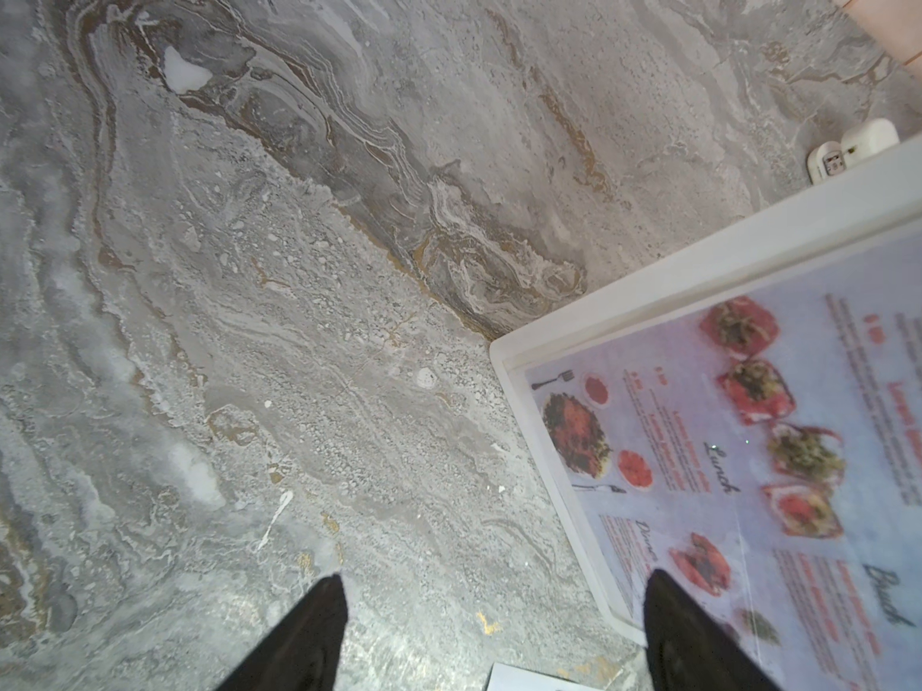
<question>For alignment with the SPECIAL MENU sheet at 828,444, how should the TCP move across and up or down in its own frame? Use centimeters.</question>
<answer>8.5 right, 2.5 up</answer>
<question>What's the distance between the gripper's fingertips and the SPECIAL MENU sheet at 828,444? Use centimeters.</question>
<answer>9.1</answer>
